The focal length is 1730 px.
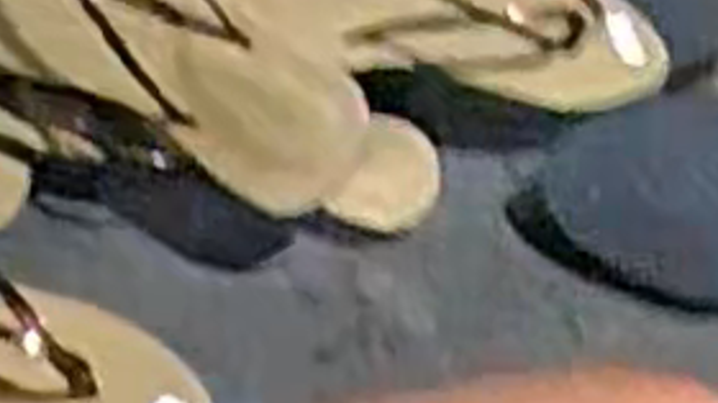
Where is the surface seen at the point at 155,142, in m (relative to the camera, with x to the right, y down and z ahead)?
(-0.091, -0.026, 0.765)

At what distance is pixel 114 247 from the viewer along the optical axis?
79.1 cm

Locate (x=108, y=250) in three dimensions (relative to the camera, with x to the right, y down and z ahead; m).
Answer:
(-0.115, 0.022, 0.792)

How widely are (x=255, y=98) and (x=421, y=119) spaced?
0.345 ft

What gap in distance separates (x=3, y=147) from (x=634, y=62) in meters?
0.302

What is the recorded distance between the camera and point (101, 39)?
29.75 inches

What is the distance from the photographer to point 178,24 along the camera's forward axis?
76.0 centimetres

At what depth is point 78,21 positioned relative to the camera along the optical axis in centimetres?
75.9

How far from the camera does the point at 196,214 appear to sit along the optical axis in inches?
30.68

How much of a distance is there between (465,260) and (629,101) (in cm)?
11.5

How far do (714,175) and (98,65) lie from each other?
29.7 cm

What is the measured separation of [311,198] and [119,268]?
10.0 centimetres

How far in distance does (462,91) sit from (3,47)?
21.6cm

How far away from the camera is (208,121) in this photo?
756 mm

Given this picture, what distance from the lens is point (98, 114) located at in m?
0.766

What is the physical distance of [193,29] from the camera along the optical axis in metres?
0.759

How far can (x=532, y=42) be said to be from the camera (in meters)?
0.820

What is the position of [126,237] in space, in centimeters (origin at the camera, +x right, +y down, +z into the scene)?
(-10.7, 1.6, 78.8)
